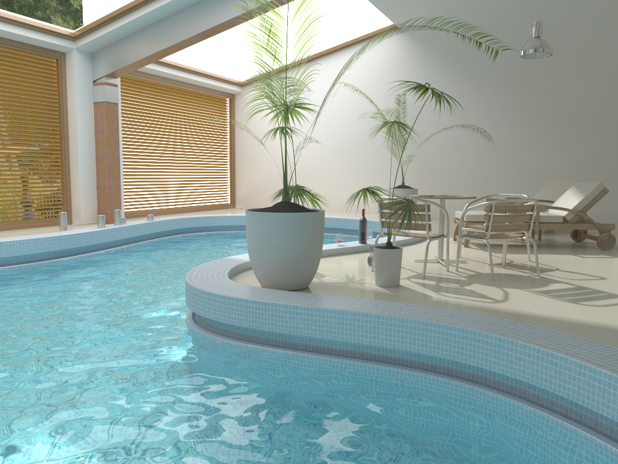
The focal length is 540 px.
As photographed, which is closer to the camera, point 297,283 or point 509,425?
point 509,425

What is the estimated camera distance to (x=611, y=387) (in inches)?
93.3

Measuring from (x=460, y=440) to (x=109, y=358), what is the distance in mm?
2250

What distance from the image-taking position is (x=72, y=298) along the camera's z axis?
5.14 m

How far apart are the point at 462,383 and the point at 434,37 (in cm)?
1032

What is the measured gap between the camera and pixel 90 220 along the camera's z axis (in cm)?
975

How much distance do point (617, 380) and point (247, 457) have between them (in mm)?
1643

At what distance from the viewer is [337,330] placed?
3467 millimetres

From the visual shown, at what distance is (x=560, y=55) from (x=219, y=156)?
826 centimetres

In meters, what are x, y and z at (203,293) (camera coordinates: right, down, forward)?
(-0.79, 0.46, 3.99)

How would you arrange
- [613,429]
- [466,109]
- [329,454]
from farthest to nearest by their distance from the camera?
[466,109] > [613,429] > [329,454]

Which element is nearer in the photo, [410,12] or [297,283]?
[297,283]

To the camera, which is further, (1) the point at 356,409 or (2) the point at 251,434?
(1) the point at 356,409

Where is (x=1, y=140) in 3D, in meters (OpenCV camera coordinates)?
(-4.96, -1.48, 8.64)

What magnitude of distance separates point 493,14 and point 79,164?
28.9 feet

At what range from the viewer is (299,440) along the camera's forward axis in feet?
7.97

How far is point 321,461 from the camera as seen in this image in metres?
2.25

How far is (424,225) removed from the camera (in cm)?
498

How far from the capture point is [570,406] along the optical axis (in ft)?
8.83

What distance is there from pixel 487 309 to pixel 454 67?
914 centimetres

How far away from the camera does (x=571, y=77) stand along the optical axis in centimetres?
1075

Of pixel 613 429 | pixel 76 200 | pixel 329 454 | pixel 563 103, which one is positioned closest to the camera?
pixel 329 454

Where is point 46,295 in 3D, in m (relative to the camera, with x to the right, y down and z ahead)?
(-2.57, 0.62, 5.23)
